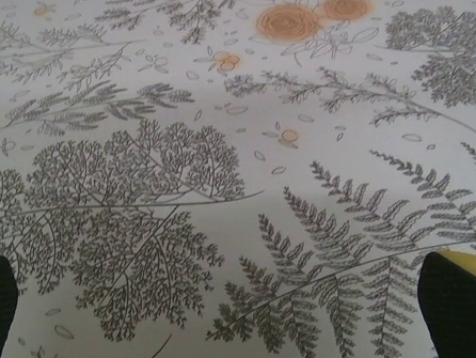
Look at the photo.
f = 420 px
Q1. Is the sheet at 217,134 beyond where the jaws end up after a 30 cm advance along their pointing direction?
Options: Yes | No
A1. No

Q2. Q: lateral offset of the sheet at 217,134 from the end effector's fingertips. I need it in cm.
A2. Right by 0.3 cm

